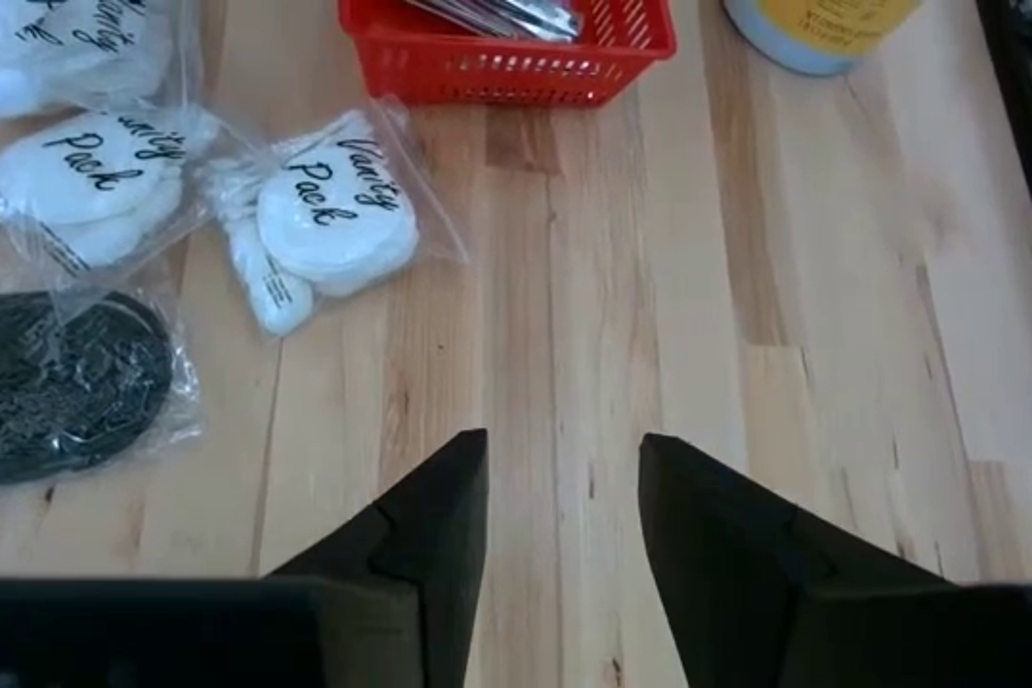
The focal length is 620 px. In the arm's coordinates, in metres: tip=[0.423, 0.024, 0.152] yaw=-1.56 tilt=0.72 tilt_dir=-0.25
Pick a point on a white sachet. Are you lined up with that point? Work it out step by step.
White sachet: pixel (81, 184)
Going straight down, the gripper lands at: (442, 516)
Offset right in the image ~ -0.148 m
Offset up in the image ~ 0.118 m
Image right, in the arm's axes = (cos(yaw), sin(yaw)) = (cos(-1.56), sin(-1.56)) = (0.011, -1.000)
Image up, in the arm's axes = (-sin(yaw), cos(yaw)) = (1.000, 0.011)
Move = offset right * image right + offset up * image up = -0.148 * (0.011, -1.000) + 0.118 * (1.000, 0.011) = (0.116, 0.149) m
Target = tip + move = (0.423, 0.024) + (0.116, 0.149) = (0.539, 0.173) m
Distance to move = sqrt(0.116**2 + 0.149**2) = 0.189 m
Lined up (within 0.02 m)? 0.189 >= 0.02, so no
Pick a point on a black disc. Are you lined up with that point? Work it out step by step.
Black disc: pixel (31, 392)
Going straight down, the gripper lands at: (442, 516)
Offset right in the image ~ -0.158 m
Offset up in the image ~ 0.042 m
Image right, in the arm's axes = (cos(yaw), sin(yaw)) = (cos(-1.56), sin(-1.56)) = (0.011, -1.000)
Image up, in the arm's axes = (-sin(yaw), cos(yaw)) = (1.000, 0.011)
Move = offset right * image right + offset up * image up = -0.158 * (0.011, -1.000) + 0.042 * (1.000, 0.011) = (0.040, 0.158) m
Target = tip + move = (0.423, 0.024) + (0.040, 0.158) = (0.463, 0.182) m
Distance to move = sqrt(0.040**2 + 0.158**2) = 0.163 m
Lined up (within 0.02 m)? 0.163 >= 0.02, so no
